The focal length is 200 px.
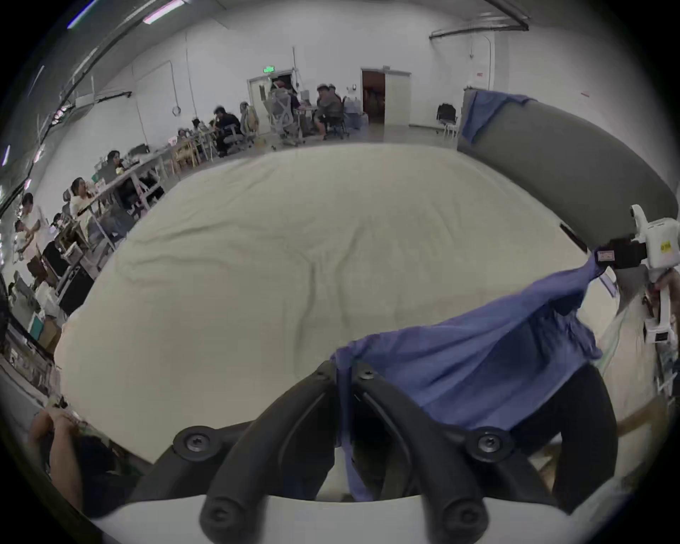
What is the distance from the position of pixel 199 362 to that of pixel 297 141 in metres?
4.223

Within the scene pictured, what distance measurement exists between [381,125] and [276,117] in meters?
4.332

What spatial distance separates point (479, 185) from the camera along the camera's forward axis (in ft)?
2.213

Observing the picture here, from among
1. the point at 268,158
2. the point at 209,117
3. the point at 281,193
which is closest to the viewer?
the point at 281,193

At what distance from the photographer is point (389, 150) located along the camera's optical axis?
995 mm

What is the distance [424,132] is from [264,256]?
277.11 inches

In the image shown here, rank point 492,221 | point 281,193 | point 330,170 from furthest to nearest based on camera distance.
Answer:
point 330,170 → point 281,193 → point 492,221

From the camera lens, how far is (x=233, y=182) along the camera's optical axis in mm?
747

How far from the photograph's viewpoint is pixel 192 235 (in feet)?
1.565

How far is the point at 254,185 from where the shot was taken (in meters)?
0.684

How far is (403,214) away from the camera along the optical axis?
0.492 meters

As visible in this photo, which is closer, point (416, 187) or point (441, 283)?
point (441, 283)

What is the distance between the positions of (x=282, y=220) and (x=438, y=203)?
454mm

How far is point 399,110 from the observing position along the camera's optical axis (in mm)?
5205

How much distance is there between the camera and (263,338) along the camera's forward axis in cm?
27.5

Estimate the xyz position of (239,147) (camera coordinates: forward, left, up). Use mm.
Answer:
(3683, 2301, 2872)

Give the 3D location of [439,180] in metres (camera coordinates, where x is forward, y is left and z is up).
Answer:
(0.671, -0.385, 0.356)

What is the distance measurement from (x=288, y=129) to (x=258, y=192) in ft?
11.121

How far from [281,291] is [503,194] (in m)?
0.921

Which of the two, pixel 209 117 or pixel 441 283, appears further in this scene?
pixel 209 117

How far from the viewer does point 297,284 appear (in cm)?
34.4

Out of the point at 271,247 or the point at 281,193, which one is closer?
the point at 271,247

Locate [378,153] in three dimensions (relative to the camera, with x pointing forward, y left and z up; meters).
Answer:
(0.935, -0.199, 0.628)
